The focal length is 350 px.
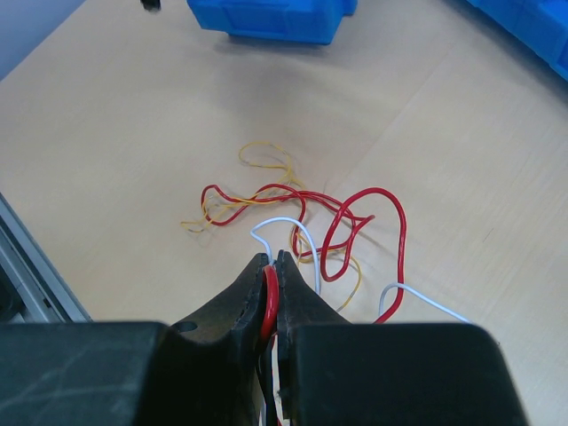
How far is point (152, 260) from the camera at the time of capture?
0.309 metres

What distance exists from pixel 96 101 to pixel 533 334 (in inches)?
18.62

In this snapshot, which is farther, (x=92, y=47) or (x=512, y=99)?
(x=92, y=47)

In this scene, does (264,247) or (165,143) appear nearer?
(264,247)

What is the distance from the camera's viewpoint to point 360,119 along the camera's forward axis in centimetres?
30.8

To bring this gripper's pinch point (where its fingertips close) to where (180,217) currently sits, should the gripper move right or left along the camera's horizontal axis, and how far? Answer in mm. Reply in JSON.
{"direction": "left", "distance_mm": 90}

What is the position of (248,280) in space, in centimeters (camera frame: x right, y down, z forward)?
(-1.1, 2.0, 10.9)

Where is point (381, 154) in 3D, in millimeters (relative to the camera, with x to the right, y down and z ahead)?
(79, -50, 289)

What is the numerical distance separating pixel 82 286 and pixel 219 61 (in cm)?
26.7

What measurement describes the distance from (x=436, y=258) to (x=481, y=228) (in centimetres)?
3.9

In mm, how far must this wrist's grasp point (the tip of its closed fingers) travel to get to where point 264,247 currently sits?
137

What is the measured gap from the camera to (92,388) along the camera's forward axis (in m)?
0.030

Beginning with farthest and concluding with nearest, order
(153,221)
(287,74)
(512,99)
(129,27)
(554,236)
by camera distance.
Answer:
(129,27)
(287,74)
(153,221)
(512,99)
(554,236)

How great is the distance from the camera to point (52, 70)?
1.497ft

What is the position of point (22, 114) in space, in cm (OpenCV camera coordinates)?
(-33.2, -12.7, 43.7)

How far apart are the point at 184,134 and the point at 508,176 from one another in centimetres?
29.0

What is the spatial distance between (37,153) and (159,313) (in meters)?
0.266

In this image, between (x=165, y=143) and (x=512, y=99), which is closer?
(x=512, y=99)

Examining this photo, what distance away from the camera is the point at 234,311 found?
85mm

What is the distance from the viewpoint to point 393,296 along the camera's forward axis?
0.807ft

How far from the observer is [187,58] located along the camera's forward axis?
39.6 cm

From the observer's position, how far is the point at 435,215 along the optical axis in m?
0.259

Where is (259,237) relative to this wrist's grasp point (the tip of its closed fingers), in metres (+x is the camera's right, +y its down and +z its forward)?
(-0.016, -0.001, 0.138)

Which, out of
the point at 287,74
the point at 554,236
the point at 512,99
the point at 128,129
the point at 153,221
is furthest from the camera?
the point at 128,129

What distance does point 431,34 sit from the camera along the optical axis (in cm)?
32.2

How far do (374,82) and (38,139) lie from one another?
38.7 centimetres

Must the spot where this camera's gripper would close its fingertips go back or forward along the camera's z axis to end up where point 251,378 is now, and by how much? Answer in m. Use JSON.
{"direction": "back", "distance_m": 0.077}
